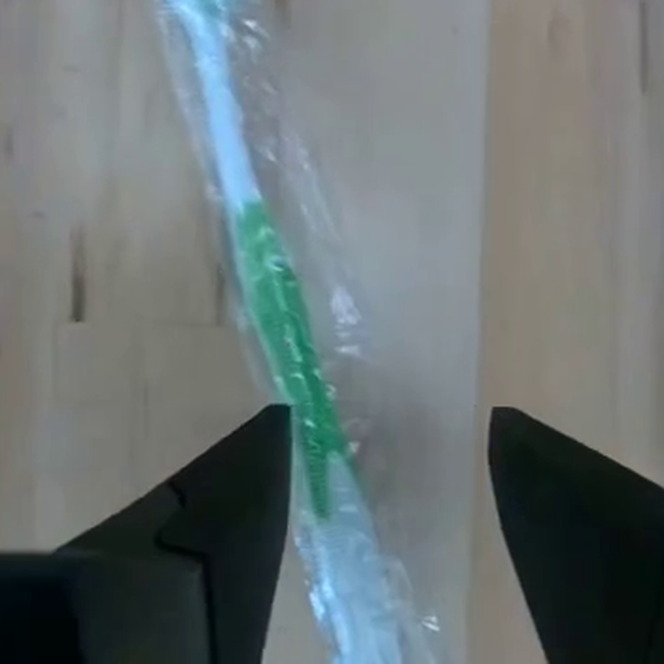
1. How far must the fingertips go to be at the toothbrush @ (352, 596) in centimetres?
4.2 centimetres
